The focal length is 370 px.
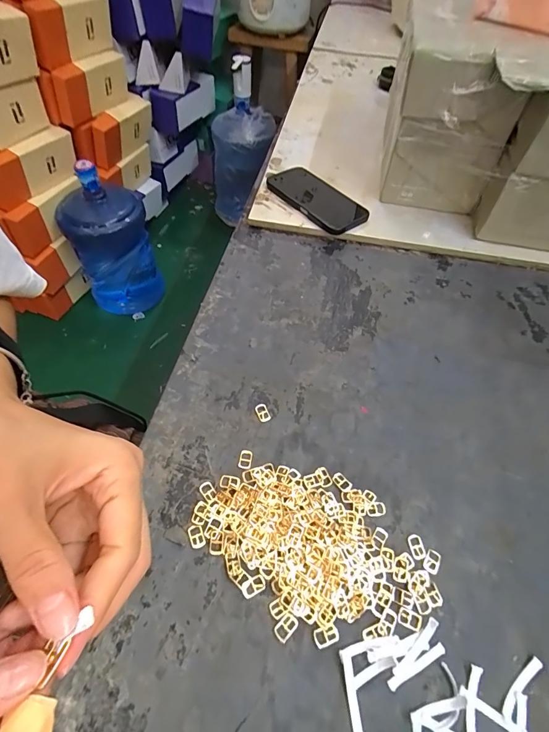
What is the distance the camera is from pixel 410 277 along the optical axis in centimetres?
51.2

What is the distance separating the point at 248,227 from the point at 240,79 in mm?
1298

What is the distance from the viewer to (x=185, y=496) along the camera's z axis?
1.074 ft

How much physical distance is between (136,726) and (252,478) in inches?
7.08

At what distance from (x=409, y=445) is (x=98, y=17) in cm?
157.9

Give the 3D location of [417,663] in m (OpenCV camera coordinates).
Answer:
(0.104, 0.218, 0.269)

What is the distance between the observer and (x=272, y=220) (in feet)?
1.819

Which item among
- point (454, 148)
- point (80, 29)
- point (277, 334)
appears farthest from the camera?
point (80, 29)

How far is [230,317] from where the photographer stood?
45.5cm

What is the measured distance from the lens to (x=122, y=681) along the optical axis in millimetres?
254

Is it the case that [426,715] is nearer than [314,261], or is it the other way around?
[426,715]

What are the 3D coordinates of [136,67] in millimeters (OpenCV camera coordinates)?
(-517, -1124, 1379)

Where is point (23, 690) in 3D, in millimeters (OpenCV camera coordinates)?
(-86, 111, 125)

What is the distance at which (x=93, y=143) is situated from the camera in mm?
1206

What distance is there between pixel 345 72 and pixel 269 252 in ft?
2.536

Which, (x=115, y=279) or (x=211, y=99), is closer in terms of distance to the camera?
(x=115, y=279)

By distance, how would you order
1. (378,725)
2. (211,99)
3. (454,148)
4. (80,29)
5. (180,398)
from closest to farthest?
1. (378,725)
2. (180,398)
3. (454,148)
4. (80,29)
5. (211,99)

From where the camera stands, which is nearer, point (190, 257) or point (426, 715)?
point (426, 715)

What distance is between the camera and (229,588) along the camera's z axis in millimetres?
290

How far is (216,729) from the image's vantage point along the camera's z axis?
0.243m

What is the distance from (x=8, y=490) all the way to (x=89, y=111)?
1425 mm

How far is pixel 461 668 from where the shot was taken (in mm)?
268

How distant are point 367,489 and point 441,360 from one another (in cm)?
18.4
